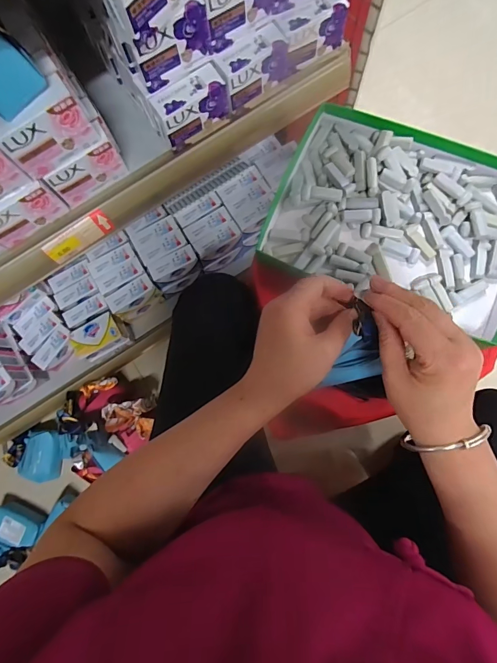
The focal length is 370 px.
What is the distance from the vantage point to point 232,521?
0.845 feet

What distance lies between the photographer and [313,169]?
0.491 m

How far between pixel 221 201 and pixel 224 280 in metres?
0.291

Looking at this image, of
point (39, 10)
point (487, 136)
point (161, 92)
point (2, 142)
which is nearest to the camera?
point (2, 142)

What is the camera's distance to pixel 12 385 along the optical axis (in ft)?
2.406

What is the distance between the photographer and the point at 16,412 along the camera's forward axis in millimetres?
855

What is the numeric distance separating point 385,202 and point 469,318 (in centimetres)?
17.8

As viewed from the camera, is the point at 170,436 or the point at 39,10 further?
the point at 39,10

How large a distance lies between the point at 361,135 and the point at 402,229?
0.455 feet

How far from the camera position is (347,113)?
495 mm

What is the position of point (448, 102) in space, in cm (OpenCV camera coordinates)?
(55.7, -63.9, 103.1)

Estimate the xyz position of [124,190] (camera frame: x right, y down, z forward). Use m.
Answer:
(-0.168, -0.191, 0.501)

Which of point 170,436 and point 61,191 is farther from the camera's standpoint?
point 61,191

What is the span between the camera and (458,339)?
0.878 feet

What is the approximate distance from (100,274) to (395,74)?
98.3cm

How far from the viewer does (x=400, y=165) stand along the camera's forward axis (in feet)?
1.563

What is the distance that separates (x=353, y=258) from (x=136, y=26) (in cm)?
33.6

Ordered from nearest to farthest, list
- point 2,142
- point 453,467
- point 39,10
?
1. point 453,467
2. point 2,142
3. point 39,10

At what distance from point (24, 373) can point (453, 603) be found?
81.3 cm

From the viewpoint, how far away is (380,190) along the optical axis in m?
0.479

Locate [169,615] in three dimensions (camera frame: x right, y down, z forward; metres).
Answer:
(-0.041, 0.146, 0.191)

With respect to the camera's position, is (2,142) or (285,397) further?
(2,142)

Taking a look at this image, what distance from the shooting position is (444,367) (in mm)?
259
